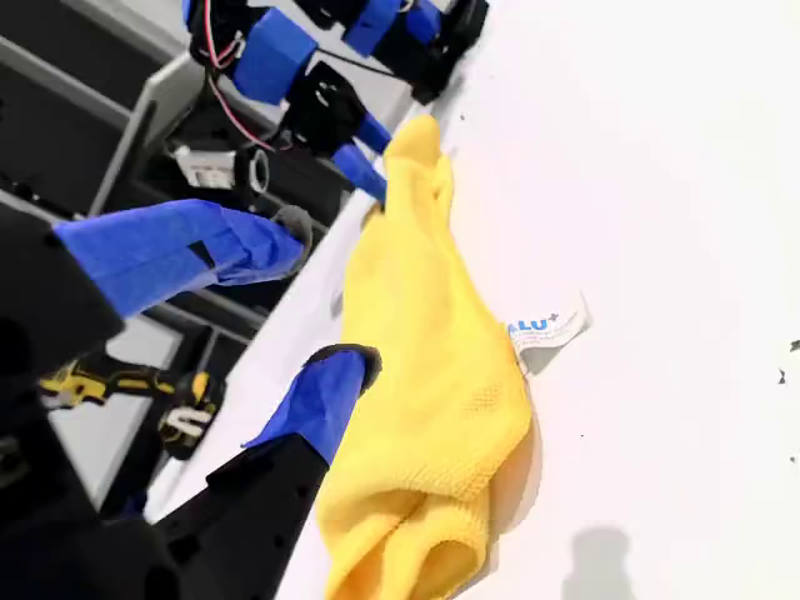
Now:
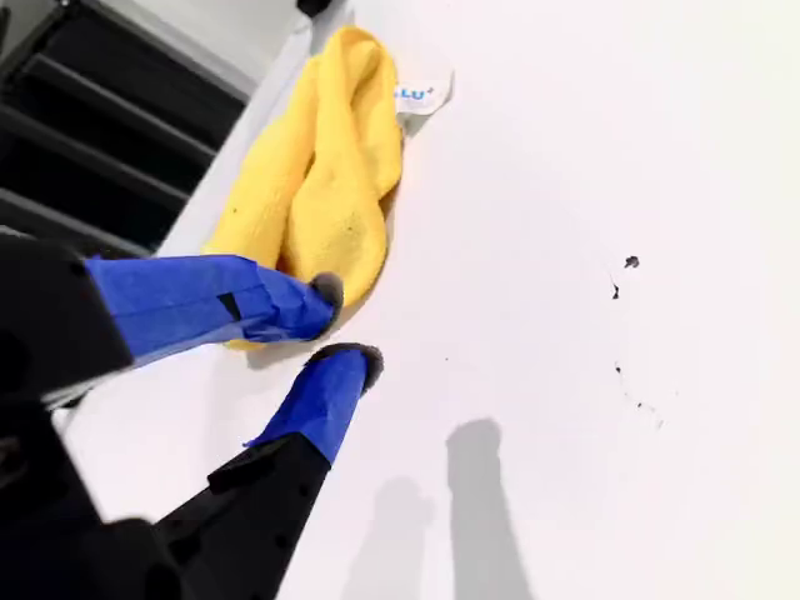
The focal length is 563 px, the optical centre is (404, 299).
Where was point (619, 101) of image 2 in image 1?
[771, 183]
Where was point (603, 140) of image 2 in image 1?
[756, 221]
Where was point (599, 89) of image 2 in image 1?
[747, 170]
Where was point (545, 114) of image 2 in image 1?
[687, 194]
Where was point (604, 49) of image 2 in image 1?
[749, 132]
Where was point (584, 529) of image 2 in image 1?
out of view
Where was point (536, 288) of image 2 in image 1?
[689, 368]
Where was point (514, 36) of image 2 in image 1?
[647, 120]
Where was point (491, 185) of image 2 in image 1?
[630, 263]
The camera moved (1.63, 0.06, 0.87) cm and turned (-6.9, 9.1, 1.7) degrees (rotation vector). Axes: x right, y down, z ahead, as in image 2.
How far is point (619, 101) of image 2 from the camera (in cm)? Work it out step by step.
Same point in image 1: (771, 183)
Lens distortion: small
Corrected for the turn = (771, 183) rotated by (6.9, -9.1, -1.7) degrees = (660, 114)
Disparity in x = 660 - 619 = 41 px
Pixels from centre = 660 - 404 = 256 px
Depth = (focal length * move right - pixels from centre * move ahead) / disparity = (563 * 1.63 - 256 * 0.87) / 41 = (917.69 - 222.72) / 41 = 694.97 / 41 = 17.0 cm
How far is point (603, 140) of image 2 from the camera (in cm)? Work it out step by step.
Same point in image 1: (756, 221)
Lens distortion: small
Corrected for the turn = (756, 221) rotated by (6.9, -9.1, -1.7) degrees = (645, 151)
Disparity in x = 645 - 603 = 42 px
Pixels from centre = 645 - 404 = 241 px
Depth = (focal length * move right - pixels from centre * move ahead) / disparity = (563 * 1.63 - 241 * 0.87) / 42 = (917.69 - 209.67) / 42 = 708.02 / 42 = 16.9 cm
